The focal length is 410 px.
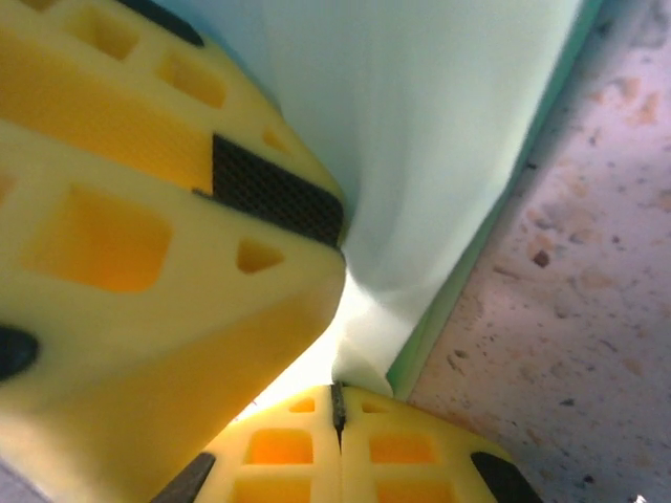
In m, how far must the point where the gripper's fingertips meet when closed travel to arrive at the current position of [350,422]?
0.023

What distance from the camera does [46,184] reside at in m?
0.034

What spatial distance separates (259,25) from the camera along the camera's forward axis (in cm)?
6.4

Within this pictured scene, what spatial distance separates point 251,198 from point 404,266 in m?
0.026

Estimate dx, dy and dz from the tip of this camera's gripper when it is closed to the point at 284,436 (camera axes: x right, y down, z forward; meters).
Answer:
(-0.010, -0.004, -0.024)

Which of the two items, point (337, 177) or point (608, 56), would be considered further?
point (337, 177)

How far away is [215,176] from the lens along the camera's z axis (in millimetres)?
57

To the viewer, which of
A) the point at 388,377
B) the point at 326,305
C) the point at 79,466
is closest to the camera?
the point at 79,466

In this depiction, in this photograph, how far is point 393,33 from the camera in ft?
0.167

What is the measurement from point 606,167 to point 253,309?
0.130 feet

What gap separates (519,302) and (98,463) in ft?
0.167

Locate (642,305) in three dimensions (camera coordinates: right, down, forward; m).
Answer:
(0.035, 0.006, 0.046)

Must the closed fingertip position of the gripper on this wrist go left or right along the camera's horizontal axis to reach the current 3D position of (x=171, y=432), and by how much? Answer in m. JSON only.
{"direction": "left", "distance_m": 0.018}

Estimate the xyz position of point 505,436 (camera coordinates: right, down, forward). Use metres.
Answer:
(0.028, 0.030, 0.067)

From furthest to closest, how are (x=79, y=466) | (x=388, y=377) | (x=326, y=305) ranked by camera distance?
1. (x=388, y=377)
2. (x=326, y=305)
3. (x=79, y=466)

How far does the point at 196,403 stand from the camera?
0.134 feet

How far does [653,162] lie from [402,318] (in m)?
0.041

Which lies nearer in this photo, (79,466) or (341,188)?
(79,466)

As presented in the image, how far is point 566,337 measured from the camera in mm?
53

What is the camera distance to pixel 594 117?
0.137 ft

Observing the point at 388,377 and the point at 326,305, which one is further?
the point at 388,377

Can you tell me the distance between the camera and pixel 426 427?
70mm

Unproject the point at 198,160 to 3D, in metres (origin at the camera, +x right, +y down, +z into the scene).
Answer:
(-0.019, -0.013, 0.056)

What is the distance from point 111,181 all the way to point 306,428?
0.050 meters

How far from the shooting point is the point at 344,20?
54 millimetres
